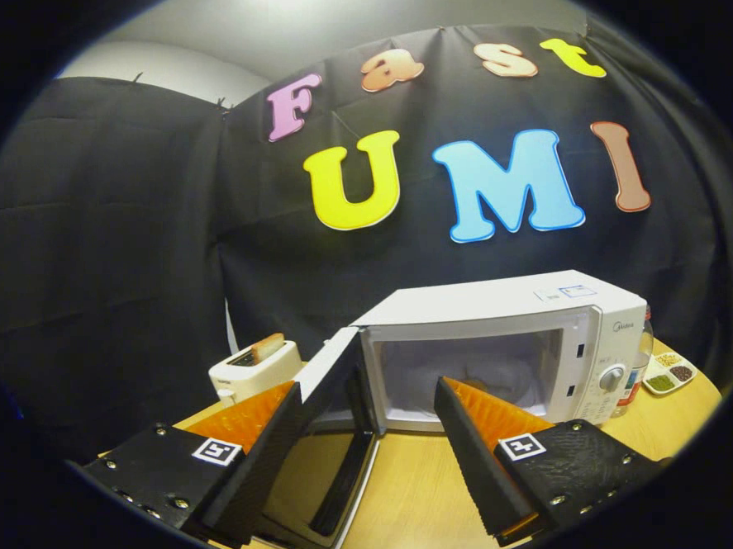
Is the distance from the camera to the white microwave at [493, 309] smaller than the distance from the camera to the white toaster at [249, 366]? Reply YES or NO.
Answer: YES.
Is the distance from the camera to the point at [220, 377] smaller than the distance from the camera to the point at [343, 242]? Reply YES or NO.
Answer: YES.
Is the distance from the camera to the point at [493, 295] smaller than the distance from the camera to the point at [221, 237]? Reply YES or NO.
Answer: YES.
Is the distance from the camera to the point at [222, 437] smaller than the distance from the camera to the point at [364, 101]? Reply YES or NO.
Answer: YES.
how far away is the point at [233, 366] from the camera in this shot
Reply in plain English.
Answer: I'd estimate 16.6 inches.
